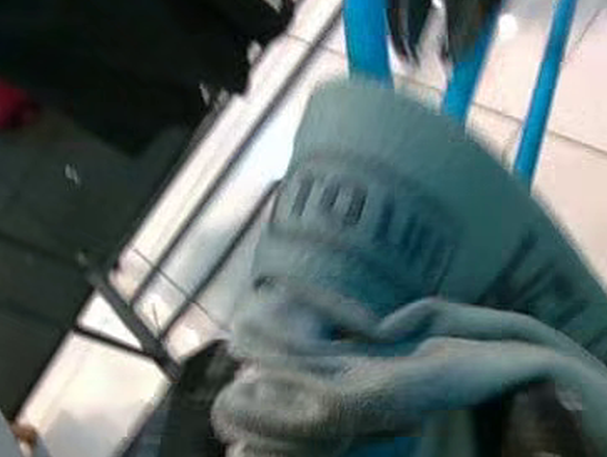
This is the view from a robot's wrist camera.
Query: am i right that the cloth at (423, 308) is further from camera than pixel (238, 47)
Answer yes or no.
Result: No
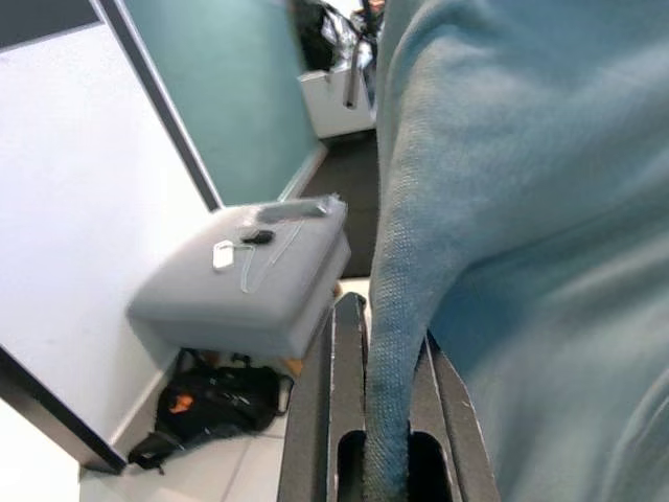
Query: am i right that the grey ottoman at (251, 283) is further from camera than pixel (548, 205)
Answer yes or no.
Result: Yes
